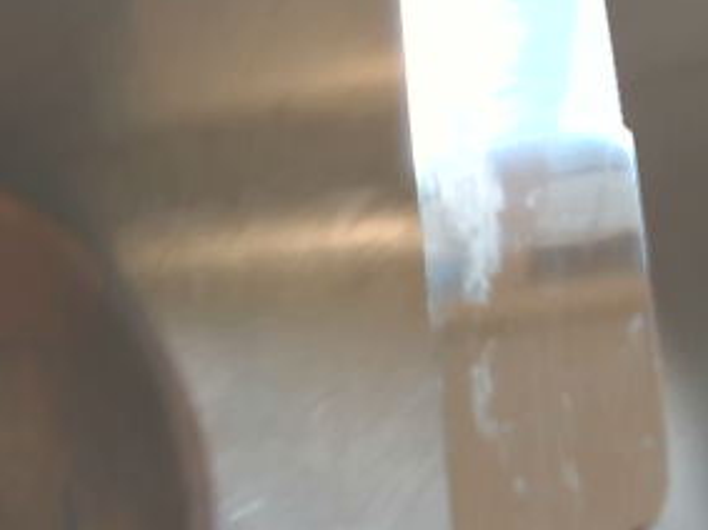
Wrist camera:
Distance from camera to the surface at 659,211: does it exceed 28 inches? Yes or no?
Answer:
No.
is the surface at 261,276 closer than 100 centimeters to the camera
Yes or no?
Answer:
Yes.
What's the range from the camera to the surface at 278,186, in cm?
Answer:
43.3
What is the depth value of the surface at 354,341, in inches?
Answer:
16.9
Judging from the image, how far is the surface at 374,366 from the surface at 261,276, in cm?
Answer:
4.1
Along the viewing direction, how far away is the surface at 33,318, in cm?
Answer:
38.9
